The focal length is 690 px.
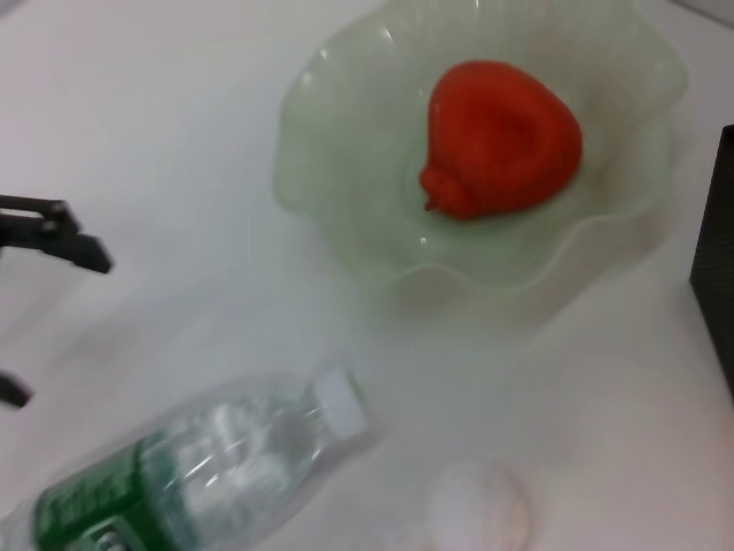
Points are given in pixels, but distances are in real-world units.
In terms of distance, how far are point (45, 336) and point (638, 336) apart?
13.76 inches

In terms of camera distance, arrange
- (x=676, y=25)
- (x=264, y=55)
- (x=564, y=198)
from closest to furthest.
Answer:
(x=564, y=198)
(x=676, y=25)
(x=264, y=55)

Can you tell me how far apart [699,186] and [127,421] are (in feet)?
1.103

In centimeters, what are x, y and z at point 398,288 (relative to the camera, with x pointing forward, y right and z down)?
(39.0, 1.4, 0.7)

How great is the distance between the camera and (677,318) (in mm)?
339

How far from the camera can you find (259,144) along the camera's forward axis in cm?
48.2

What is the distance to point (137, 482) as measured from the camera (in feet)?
1.002

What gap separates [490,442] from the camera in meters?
0.331

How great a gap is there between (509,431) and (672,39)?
26.8cm

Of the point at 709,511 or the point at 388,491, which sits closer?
the point at 709,511

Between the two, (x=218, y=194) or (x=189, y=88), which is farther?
(x=189, y=88)

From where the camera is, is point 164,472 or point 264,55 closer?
point 164,472

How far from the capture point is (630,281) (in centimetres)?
35.5

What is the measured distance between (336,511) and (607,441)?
5.12 inches

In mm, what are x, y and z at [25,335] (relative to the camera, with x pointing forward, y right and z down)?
(445, -221, 37)

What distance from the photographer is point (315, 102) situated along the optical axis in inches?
16.50

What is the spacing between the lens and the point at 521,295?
0.367 metres

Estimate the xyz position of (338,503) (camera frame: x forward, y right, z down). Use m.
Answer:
(0.335, -0.017, 0.108)

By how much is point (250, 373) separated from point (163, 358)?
0.191 feet

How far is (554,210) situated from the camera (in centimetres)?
38.6

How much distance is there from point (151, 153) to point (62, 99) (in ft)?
0.410

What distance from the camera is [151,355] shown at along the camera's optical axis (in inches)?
16.17

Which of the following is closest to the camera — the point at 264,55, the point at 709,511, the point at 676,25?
the point at 709,511
